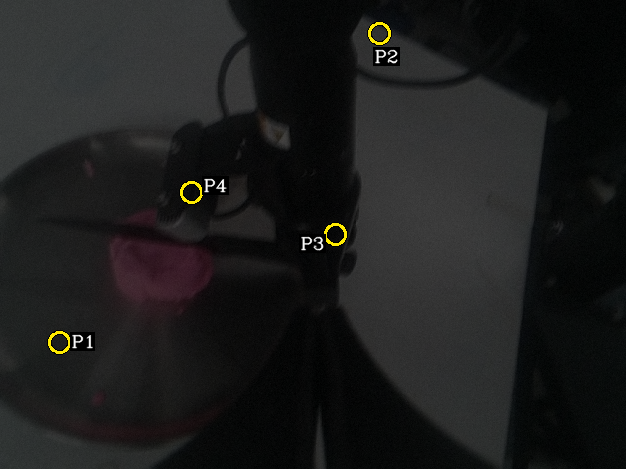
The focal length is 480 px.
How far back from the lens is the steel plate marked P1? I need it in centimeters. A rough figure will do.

33

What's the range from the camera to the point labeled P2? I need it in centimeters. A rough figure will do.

66

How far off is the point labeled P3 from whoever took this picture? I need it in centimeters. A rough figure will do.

28

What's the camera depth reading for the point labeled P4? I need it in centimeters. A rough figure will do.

27

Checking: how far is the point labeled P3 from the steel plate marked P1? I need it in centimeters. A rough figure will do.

20

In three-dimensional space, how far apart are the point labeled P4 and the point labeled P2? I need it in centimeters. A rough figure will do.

48

